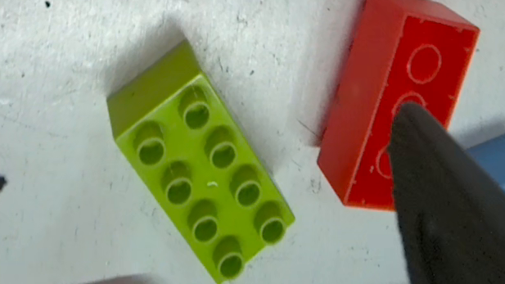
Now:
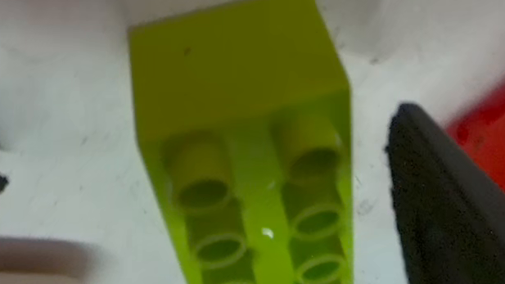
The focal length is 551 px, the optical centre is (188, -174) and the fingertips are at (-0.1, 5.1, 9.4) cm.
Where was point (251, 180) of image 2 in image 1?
[180, 142]
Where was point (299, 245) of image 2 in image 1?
[228, 179]
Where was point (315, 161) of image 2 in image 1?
[200, 112]
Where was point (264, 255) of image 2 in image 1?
[220, 203]
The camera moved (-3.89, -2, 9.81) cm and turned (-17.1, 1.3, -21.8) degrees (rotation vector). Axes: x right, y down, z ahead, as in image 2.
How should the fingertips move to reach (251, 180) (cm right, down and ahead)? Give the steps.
Match in image 1: (180, 142)
Lens distortion: small
Without the rotation = (180, 142) rotated by (17.1, -1.3, 21.8) degrees = (94, -70)
Parallax in y = -70 - 180 = -250 px
Pixels from centre = -70 - (-174) = 104 px
Depth = (focal length × move down - pixels from centre × move ahead) / parallax = (551 × (-2) - 104 × 9.81) / (-250) = (-1102 - 1020.24) / (-250) = -2122.24 / (-250) = 8.5 cm
Right of the camera ≈ 1.0 cm
Down from the camera ≈ 5.1 cm
Offset = (right, down, depth) - fingertips = (1.0, 5.1, 8.5) - (-0.1, 5.1, 9.4) = (1.1, 0.0, -0.9) cm
If I closed now, would that point be between the fingertips? yes
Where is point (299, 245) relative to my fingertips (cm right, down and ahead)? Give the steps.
Match in image 1: (228, 179)
Lens distortion: small
Without the rotation = (228, 179) rotated by (17.1, -1.3, 21.8) degrees = (123, -28)
Parallax in y = -28 - 245 = -273 px
Pixels from centre = -28 - (-174) = 146 px
Depth = (focal length × move down - pixels from centre × move ahead) / parallax = (551 × (-2) - 146 × 9.81) / (-273) = (-1102 - 1432.26) / (-273) = -2534.26 / (-273) = 9.3 cm
Right of the camera ≈ 1.9 cm
Down from the camera ≈ 6.6 cm
Offset = (right, down, depth) - fingertips = (1.9, 6.6, 9.3) - (-0.1, 5.1, 9.4) = (2.0, 1.5, -0.1) cm
If I closed now, would that point be between the fingertips? maybe
